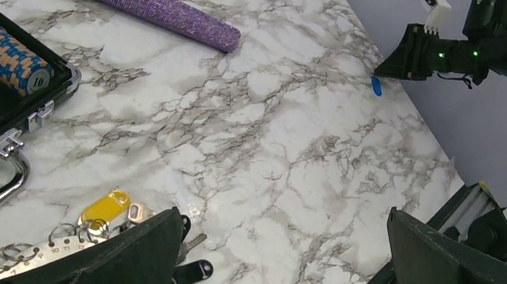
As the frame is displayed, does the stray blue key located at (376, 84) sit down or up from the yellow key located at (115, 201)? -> up
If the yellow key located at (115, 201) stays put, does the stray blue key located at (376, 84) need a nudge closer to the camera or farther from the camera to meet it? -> closer
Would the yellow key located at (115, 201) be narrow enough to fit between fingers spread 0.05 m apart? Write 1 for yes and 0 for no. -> 1
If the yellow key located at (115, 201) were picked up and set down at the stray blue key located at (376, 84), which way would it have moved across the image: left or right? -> right
